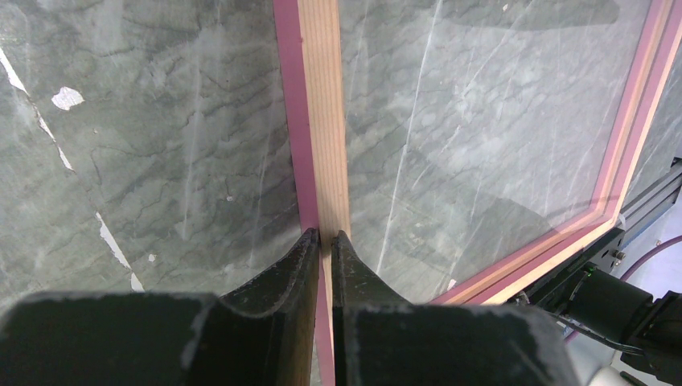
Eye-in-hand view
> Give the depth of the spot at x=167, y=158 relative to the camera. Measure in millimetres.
Around 122 mm.
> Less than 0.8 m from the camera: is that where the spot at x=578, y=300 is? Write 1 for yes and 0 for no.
1
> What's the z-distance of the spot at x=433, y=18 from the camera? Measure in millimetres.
Depth: 162 mm.
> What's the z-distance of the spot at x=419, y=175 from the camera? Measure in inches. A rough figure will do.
Depth: 8 in.
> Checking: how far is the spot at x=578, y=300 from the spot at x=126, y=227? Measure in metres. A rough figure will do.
I get 0.42 m.
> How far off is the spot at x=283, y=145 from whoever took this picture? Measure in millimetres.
Roughly 144 mm.
